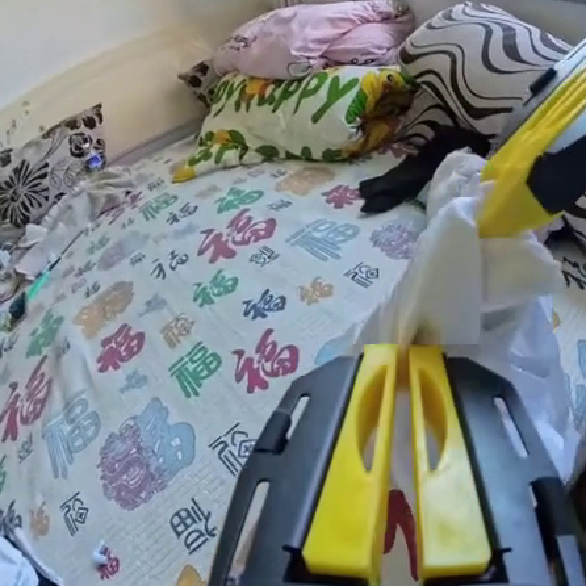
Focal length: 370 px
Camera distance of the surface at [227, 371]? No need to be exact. Approximately 70 centimetres.
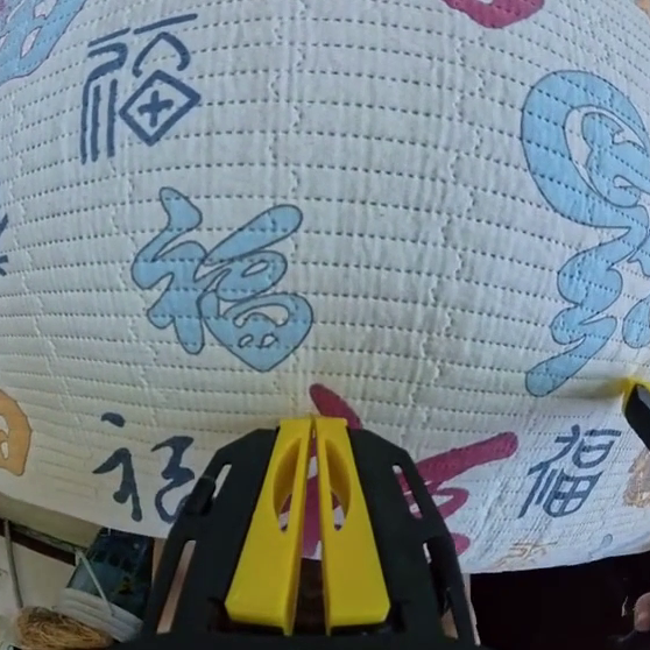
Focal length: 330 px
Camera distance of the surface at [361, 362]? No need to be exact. Approximately 17 centimetres.
